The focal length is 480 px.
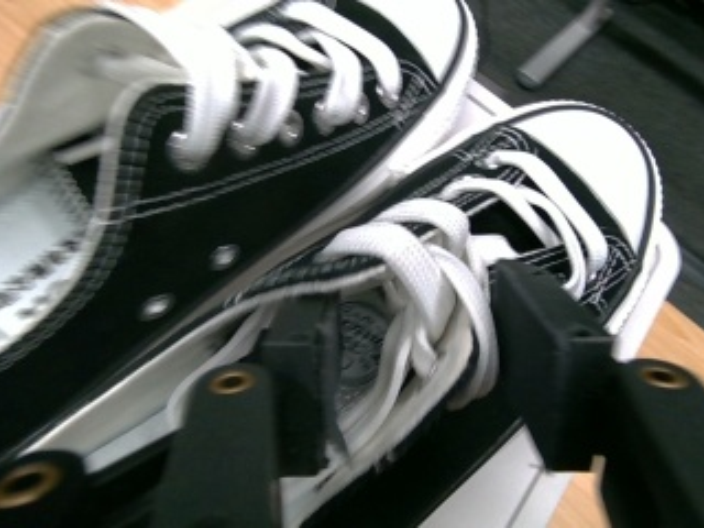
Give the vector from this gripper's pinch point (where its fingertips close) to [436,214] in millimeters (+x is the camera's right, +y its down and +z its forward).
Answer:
(5, -18, 1)

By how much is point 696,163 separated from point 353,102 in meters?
1.75

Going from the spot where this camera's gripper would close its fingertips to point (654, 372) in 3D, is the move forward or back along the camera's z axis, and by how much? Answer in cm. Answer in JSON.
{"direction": "back", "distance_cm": 4.4}

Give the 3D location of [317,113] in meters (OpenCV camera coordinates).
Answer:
(-0.010, -0.044, 0.141)

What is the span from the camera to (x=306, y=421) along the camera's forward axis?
7.6 cm

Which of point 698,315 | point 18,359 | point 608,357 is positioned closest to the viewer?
point 608,357

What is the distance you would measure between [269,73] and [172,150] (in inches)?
1.29

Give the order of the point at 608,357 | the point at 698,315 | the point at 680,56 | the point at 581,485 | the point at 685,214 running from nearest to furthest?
the point at 608,357 < the point at 581,485 < the point at 698,315 < the point at 685,214 < the point at 680,56

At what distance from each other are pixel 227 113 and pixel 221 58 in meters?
0.01

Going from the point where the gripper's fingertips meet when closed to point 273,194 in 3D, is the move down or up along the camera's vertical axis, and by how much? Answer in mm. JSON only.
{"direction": "up", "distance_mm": 26}

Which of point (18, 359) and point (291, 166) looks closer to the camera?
point (18, 359)

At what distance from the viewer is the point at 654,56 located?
5.422ft

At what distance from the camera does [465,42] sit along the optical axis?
0.19 metres

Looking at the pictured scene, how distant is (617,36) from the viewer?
5.456 ft

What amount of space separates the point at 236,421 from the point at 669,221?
63.91 inches

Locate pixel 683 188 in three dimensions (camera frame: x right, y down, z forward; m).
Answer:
(1.028, -0.236, 1.422)

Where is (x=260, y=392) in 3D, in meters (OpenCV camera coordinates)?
(-0.013, 0.018, 0.067)

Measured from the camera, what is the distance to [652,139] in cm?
148.6

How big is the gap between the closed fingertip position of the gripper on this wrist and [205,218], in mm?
58

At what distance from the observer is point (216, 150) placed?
4.76 inches

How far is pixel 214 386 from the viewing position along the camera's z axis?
70 millimetres

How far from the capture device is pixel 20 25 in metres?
0.41

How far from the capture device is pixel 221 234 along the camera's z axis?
0.13 metres

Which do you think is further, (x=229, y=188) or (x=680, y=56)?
(x=680, y=56)

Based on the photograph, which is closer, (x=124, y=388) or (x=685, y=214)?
(x=124, y=388)

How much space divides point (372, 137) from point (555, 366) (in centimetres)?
11.0

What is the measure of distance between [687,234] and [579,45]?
720 millimetres
